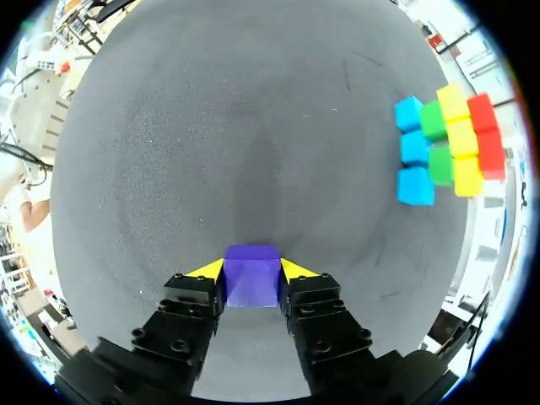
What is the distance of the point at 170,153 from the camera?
0.382ft

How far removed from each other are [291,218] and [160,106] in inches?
5.31

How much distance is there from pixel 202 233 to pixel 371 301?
0.566ft

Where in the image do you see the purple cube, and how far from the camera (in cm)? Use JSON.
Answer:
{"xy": [251, 281], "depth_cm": 8.8}

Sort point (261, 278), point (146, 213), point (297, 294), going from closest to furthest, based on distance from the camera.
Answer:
point (297, 294)
point (261, 278)
point (146, 213)

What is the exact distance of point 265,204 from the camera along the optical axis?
12.1 cm

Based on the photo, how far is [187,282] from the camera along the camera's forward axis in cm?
7.0

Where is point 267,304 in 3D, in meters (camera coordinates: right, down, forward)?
(0.005, 0.060, 0.087)

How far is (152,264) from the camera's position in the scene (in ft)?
0.381

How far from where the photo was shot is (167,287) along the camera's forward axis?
0.209 ft

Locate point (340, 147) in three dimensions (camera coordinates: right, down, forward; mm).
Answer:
(63, -38, 124)

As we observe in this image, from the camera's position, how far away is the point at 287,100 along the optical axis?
121 millimetres

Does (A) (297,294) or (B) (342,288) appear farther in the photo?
(B) (342,288)

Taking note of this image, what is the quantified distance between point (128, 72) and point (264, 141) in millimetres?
162

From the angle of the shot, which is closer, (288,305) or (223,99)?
(288,305)

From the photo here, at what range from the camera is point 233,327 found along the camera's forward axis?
0.121m

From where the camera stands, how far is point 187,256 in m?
0.118

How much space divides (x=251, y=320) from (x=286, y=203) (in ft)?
0.329
